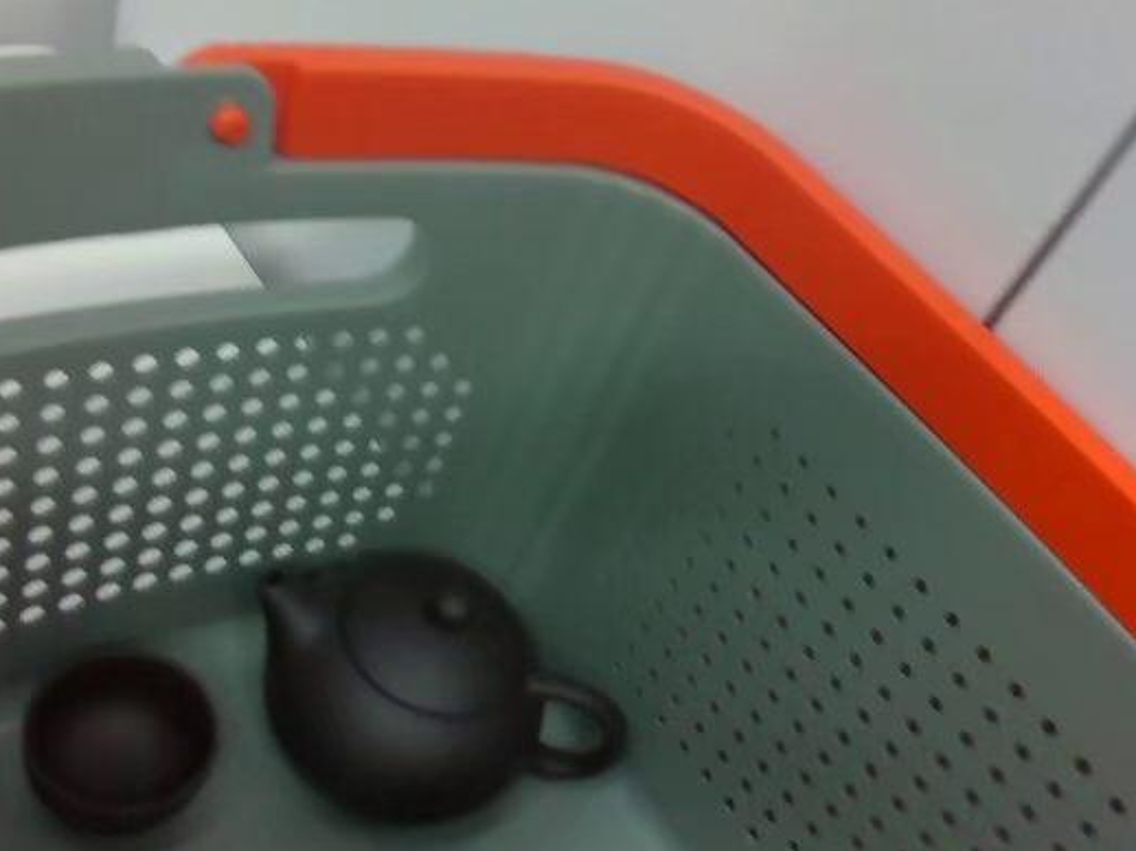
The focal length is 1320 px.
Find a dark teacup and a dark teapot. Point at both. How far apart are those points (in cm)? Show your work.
Dark teacup: pixel (121, 733), depth ≈ 35.6 cm
Dark teapot: pixel (402, 691), depth ≈ 35.0 cm
Gap in the image plane ≈ 7.6 cm
Depth gap = 35.6 - 35.0 = 0.6 cm
Straight-line distance = √(gap in the image plane² + depth gap²) = √(7.6² + 0.6²) = 7.6 cm
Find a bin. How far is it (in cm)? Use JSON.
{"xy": [805, 617], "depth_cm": 34.0}
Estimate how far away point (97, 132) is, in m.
0.254
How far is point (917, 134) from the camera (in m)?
0.312
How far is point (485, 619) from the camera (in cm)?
37.1
